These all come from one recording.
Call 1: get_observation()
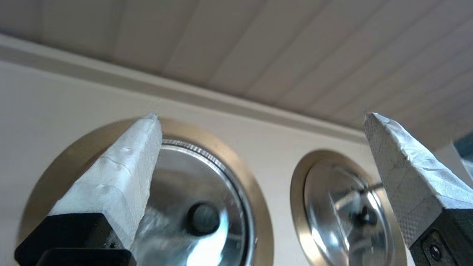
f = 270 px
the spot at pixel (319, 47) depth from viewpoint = 41.3 cm.
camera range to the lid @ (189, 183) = 37.2 cm.
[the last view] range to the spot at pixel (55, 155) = 30.9 cm.
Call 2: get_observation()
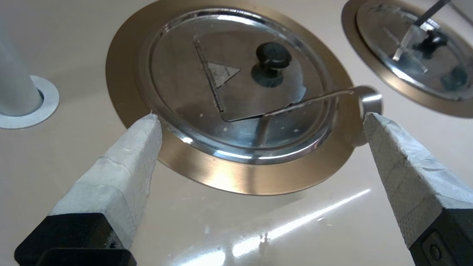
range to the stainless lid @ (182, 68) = 30.2 cm.
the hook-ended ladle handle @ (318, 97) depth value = 31.3 cm.
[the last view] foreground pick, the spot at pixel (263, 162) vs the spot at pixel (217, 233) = The spot at pixel (217, 233).
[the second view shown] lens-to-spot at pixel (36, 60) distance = 26.4 cm.
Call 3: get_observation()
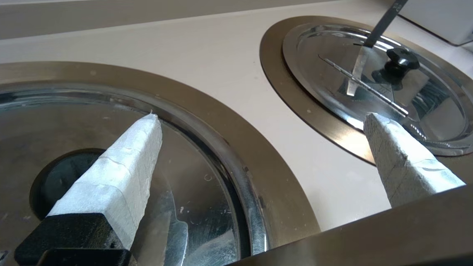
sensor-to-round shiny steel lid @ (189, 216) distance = 15.1 cm.
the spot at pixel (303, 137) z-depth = 22.0 cm.
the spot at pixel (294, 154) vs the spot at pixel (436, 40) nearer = The spot at pixel (294, 154).
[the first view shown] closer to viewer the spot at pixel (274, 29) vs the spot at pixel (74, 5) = The spot at pixel (74, 5).
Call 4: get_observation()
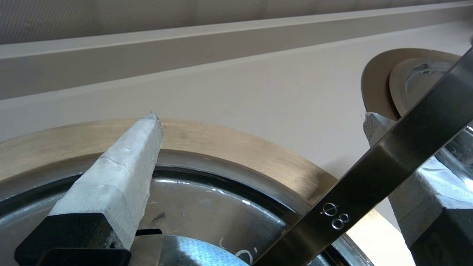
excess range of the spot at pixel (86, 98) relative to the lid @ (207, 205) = 4.1 cm.
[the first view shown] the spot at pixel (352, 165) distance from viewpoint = 58.8 cm.
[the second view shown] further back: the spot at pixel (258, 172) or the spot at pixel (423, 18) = The spot at pixel (423, 18).
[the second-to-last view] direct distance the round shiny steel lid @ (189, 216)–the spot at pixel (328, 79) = 21.0 cm.
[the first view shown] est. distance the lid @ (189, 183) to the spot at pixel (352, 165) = 38.5 cm.
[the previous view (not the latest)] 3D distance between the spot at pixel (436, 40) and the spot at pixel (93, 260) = 55.9 cm.
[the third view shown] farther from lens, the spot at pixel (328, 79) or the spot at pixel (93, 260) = The spot at pixel (328, 79).
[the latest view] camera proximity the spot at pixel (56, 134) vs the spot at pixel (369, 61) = The spot at pixel (56, 134).
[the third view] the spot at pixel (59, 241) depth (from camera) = 7.3 cm.
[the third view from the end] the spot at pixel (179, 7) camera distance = 35.3 cm.
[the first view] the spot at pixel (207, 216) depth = 32.8 cm.
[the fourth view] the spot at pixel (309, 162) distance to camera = 17.7 cm.
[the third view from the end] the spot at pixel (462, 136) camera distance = 36.5 cm.
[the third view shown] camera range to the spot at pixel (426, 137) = 24.4 cm.
